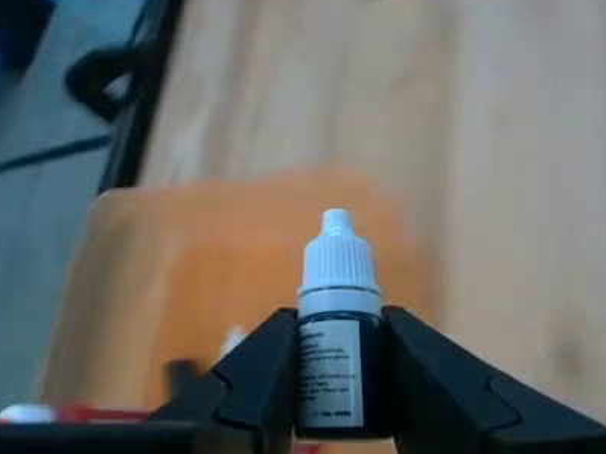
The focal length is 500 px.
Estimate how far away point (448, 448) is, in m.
0.068
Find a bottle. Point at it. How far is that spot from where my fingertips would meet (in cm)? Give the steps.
Where the fingertips would meet: at (342, 333), depth ≈ 11.0 cm
Bottle: at (343, 402), depth ≈ 8.6 cm
Ahead = object depth − fingertip depth = 8.6 − 11.0 = -2.4 cm
Right of the fingertips ≈ -0.2 cm
Down from the fingertips ≈ 0.8 cm
Total distance = √(ahead² + right² + down²) = √((-2.4)² + (-0.2)² + 0.8²) = 2.5 cm
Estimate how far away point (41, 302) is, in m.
1.942
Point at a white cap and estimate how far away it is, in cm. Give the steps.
Pixel: (340, 288)
Opposite edges: (303, 264), (371, 261)
Size in pixels = √((371 − 303)² + (264 − 261)²) = 68 px
Real size ≈ 1.4 cm
Distance = focal length × real size ÷ size in pixels = 500 × 1.4 ÷ 68 = 10.3 cm
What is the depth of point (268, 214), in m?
0.296
